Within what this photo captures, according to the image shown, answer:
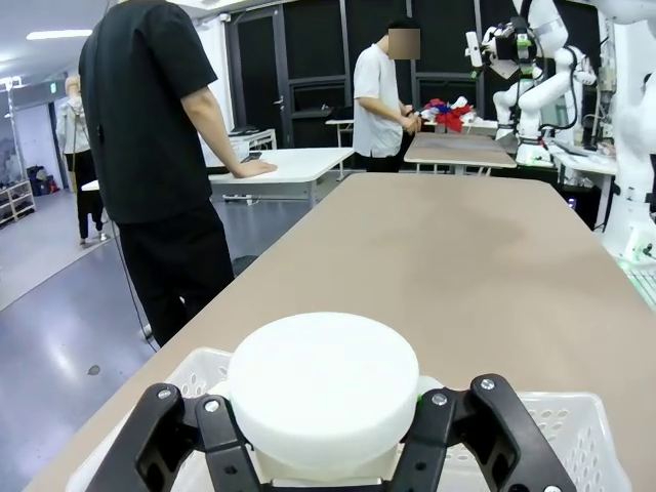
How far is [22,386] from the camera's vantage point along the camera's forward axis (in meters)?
1.460

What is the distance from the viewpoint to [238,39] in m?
4.910

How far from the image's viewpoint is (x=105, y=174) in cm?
102.4

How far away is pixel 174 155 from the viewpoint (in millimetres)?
1004

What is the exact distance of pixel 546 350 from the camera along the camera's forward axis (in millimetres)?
328

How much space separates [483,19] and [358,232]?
472.1 centimetres

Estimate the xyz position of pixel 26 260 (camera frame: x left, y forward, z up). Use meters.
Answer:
(3.278, 3.093, -0.083)

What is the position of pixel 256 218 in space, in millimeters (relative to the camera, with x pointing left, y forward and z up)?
(723, 3750, 352)

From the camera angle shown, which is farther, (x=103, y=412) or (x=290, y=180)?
(x=290, y=180)

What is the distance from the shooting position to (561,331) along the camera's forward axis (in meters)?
0.351

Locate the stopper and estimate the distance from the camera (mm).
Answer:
[322,383], 90 mm

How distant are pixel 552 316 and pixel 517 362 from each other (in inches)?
4.12

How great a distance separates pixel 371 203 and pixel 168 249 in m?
0.699

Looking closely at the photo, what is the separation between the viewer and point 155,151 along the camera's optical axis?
0.972m

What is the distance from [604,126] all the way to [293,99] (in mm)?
4192

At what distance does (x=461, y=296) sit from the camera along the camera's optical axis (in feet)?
1.444

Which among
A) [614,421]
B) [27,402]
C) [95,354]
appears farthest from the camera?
[95,354]

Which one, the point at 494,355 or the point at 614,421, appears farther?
the point at 494,355
